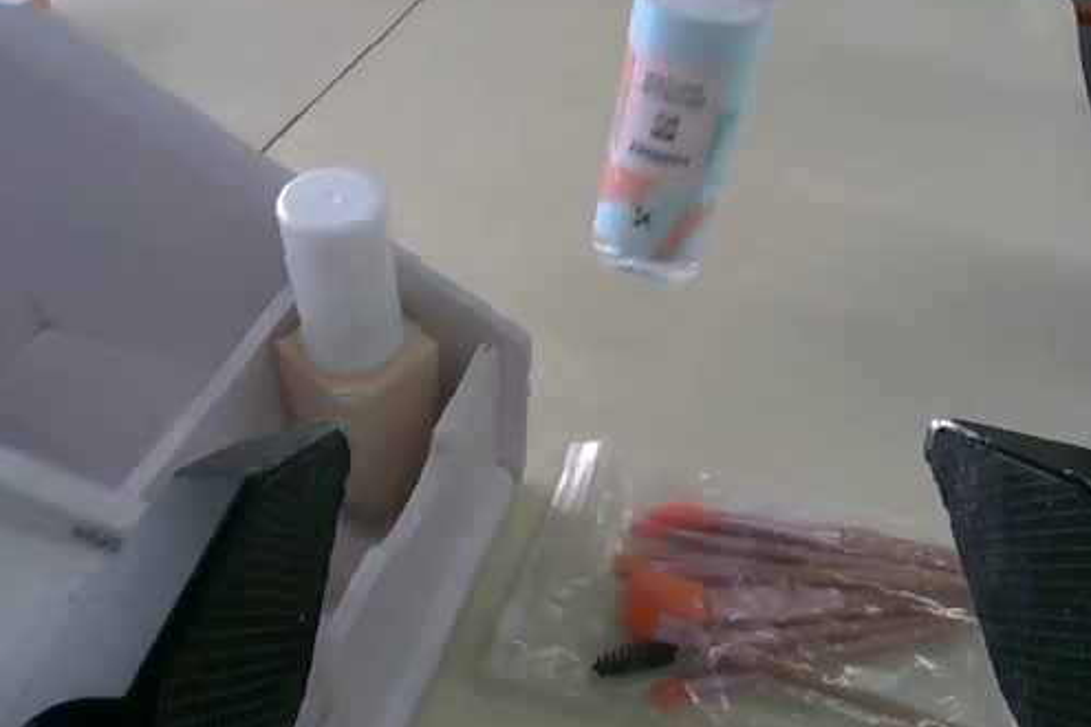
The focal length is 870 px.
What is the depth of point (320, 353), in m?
0.202
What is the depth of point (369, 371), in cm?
20.7
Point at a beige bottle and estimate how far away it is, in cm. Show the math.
Pixel: (358, 362)
Opposite edges: (278, 340), (433, 340)
Apparent span = 433 - 278 = 155 px
Physical span ≈ 3.8 cm
Depth = focal length * physical span / apparent span = 870 * 3.8 / 155 = 21.3 cm
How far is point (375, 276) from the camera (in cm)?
19.8
